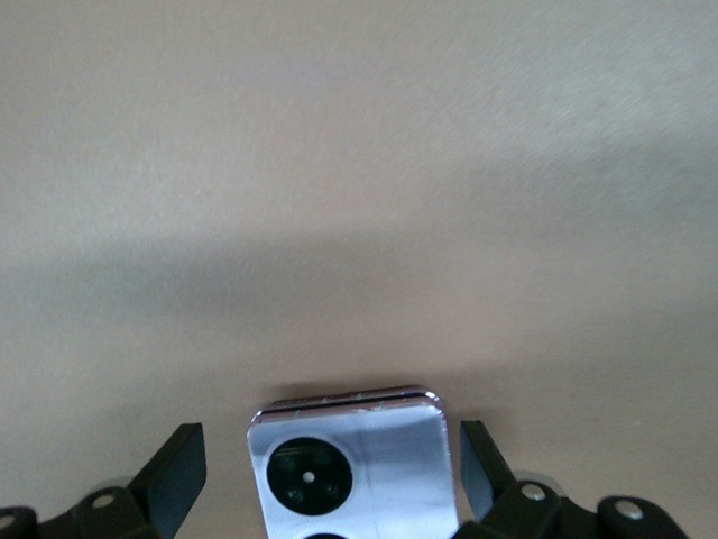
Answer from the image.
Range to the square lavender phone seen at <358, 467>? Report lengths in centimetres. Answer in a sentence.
The square lavender phone seen at <358, 467> lies at roughly 15.3 cm from the camera.

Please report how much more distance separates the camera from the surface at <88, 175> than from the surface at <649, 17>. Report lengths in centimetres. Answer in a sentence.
The depth of the surface at <88, 175> exceeds that of the surface at <649, 17> by 2.6 cm.

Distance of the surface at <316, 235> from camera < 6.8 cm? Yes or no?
No.

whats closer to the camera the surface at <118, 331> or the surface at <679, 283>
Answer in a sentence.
Of the surface at <118, 331> and the surface at <679, 283>, the one in front from the camera's view is the surface at <679, 283>.

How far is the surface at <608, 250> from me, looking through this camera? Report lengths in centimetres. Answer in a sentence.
The camera sees the surface at <608, 250> at a depth of 14.9 cm.

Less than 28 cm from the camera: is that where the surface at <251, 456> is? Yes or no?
Yes.

